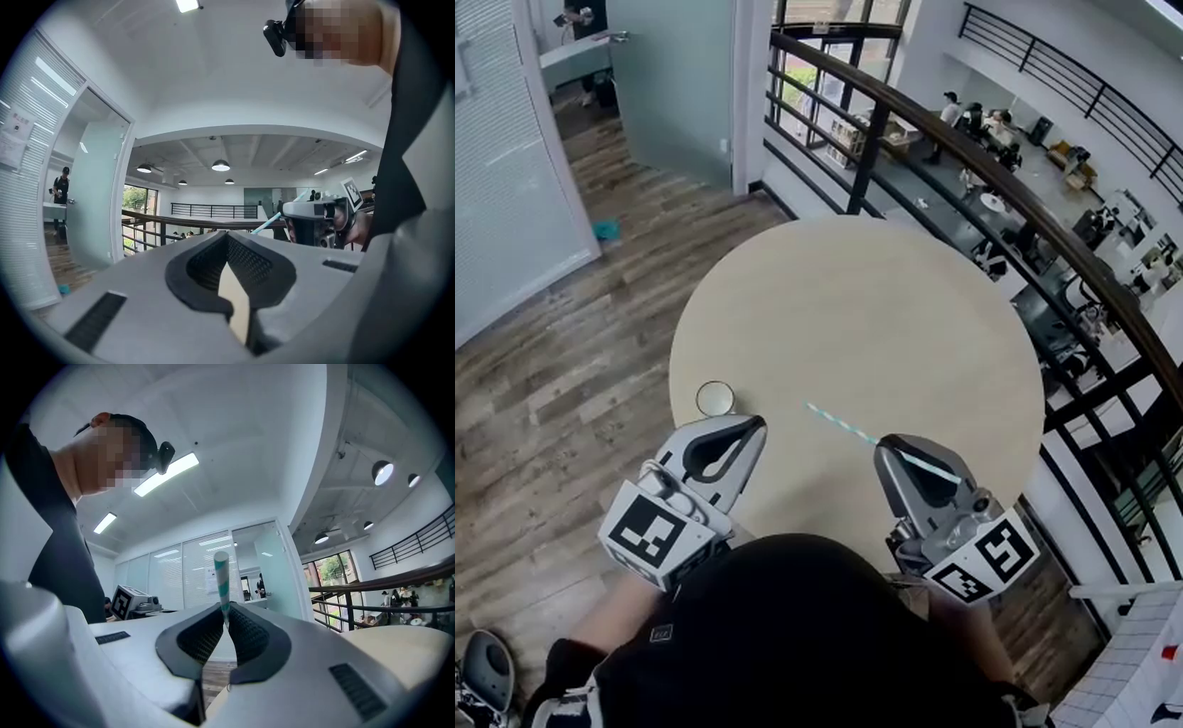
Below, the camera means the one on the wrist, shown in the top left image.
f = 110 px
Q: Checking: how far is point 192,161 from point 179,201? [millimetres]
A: 3113 millimetres
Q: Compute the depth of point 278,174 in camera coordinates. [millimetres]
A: 7026 millimetres
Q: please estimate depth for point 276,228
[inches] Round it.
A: 40 inches
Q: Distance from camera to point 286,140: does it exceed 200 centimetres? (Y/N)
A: Y
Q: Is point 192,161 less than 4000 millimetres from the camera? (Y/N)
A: N
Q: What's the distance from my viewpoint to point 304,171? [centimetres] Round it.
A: 700 centimetres
